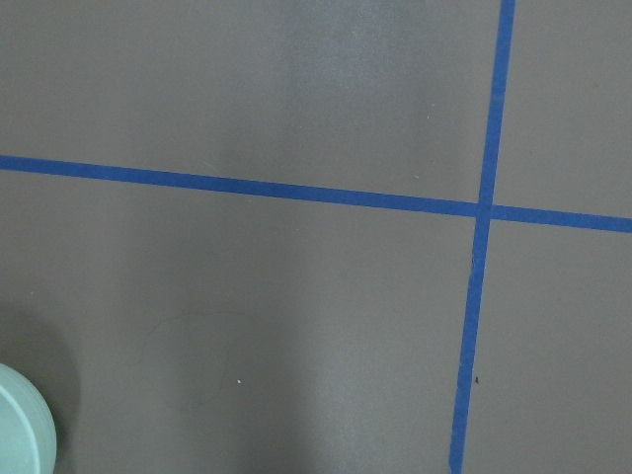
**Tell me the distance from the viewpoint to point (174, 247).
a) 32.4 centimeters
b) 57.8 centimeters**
a

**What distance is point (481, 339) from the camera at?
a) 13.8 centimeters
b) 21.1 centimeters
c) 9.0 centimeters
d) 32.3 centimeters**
d

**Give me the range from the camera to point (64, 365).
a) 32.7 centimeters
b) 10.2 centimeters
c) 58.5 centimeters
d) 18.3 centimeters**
a

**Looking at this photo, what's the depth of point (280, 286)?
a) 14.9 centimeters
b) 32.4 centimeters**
b

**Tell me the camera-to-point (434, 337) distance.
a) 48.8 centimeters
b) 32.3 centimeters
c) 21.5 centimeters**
b

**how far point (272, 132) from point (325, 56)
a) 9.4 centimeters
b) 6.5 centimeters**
b

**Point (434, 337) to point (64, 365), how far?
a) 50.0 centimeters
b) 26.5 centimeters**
b

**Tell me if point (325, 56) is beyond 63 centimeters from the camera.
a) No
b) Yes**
a

